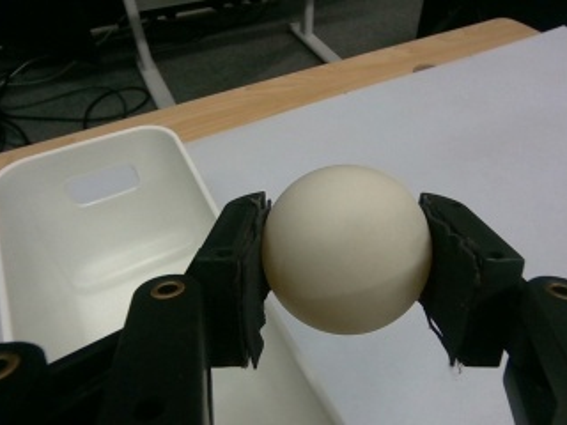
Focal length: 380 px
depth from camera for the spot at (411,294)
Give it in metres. Roughly 0.087 metres.
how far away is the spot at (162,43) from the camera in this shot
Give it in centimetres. 180.7 centimetres or so.
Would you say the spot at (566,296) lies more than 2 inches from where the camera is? yes
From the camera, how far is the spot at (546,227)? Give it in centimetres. Roughly 29.9 centimetres.
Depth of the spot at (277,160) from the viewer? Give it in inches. I'd say 13.9 inches.
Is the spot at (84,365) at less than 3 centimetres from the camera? no
